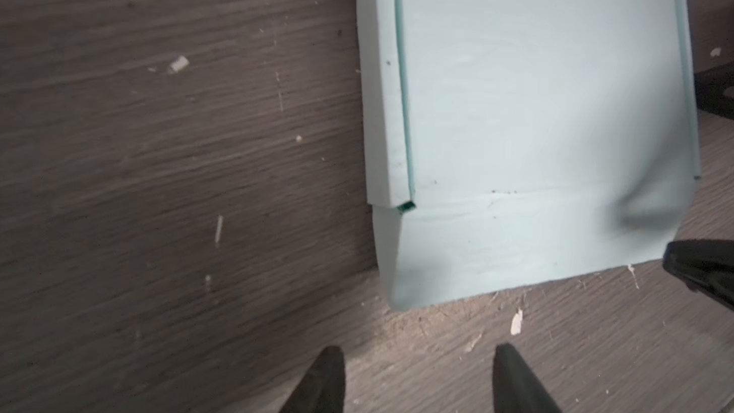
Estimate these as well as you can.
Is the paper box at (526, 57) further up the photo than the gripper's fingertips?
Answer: yes
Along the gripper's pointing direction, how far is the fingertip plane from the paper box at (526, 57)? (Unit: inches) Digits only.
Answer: 2.7
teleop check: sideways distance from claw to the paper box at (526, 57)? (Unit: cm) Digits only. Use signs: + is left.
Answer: -4.3
